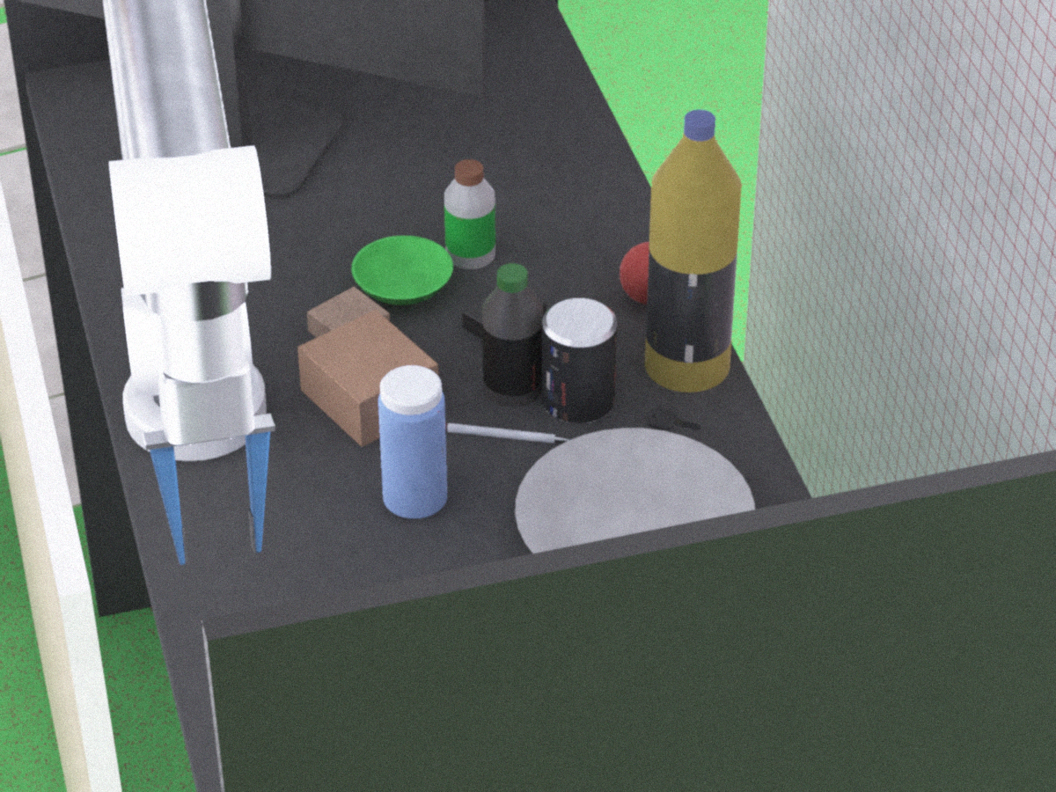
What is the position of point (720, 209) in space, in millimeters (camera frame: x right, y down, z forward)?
(185, -180, 2591)

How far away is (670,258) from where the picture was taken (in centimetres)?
263.4

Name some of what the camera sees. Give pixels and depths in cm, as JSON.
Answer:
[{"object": "plate", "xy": [624, 487], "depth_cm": 262.9}, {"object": "box", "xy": [356, 370], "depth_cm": 267.5}]

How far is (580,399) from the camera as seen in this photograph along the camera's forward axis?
2677 mm

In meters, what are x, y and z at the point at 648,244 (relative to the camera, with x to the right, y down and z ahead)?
(0.126, -0.160, 2.824)

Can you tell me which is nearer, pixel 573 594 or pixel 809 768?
pixel 573 594

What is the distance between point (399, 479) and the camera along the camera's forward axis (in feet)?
8.412

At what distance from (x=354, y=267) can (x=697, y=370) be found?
1.290ft

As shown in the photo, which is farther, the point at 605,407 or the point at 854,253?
the point at 854,253

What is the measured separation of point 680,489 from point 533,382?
197 mm

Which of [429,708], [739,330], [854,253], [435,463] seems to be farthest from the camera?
[739,330]

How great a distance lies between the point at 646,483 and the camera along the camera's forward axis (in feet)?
8.642

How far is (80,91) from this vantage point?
10.289 ft

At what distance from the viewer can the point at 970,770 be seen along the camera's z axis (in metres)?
2.094

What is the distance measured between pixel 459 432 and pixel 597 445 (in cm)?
14.2

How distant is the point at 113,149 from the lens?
3051 millimetres

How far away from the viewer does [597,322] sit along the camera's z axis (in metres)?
2.653

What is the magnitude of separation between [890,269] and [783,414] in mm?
553
